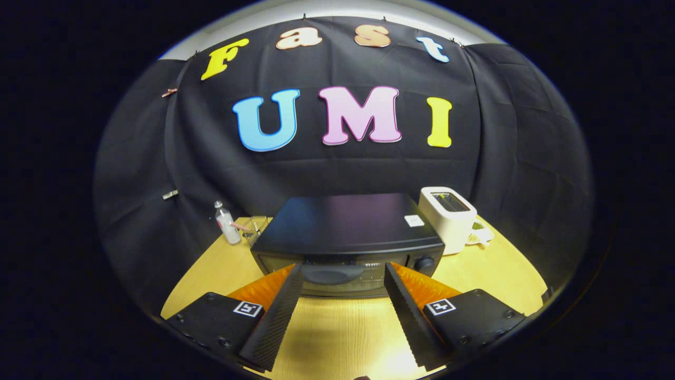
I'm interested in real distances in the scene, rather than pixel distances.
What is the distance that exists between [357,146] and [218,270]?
2.558 feet

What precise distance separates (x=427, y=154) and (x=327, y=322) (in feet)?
2.893

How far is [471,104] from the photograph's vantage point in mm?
664

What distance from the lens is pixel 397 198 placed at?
0.400 metres

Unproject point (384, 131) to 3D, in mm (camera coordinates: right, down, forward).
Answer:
(191, -342, 723)

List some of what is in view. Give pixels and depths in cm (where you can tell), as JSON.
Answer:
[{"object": "wooden table", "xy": [337, 338]}, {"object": "toaster oven", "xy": [345, 243], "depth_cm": 25.7}, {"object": "white toaster", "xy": [448, 216], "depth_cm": 37.0}]

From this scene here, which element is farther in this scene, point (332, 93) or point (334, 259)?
point (332, 93)

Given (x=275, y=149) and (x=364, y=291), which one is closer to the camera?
(x=364, y=291)

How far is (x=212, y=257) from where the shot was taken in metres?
0.444

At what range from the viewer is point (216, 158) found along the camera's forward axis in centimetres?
65.3

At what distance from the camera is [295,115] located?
655mm

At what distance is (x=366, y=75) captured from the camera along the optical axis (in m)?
0.605

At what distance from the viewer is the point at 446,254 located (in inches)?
15.95

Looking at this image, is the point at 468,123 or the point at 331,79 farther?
the point at 468,123

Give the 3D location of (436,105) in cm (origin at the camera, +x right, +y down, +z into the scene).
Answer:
(48.4, -54.1, 67.8)

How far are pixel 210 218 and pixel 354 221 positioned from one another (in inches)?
35.56

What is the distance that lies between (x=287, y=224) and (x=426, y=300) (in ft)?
0.955

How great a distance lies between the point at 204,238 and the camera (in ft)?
2.645
